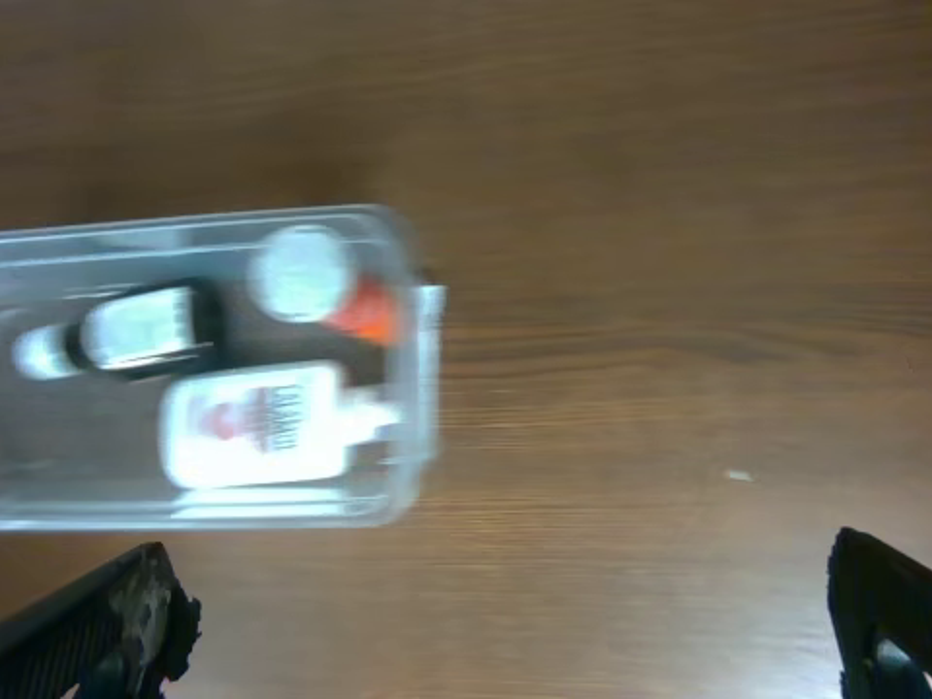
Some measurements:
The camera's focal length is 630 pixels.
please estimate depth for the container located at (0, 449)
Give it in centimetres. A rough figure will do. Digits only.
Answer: 39
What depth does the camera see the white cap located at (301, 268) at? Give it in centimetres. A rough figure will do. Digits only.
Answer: 22
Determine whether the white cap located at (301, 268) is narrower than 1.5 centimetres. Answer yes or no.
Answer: No.
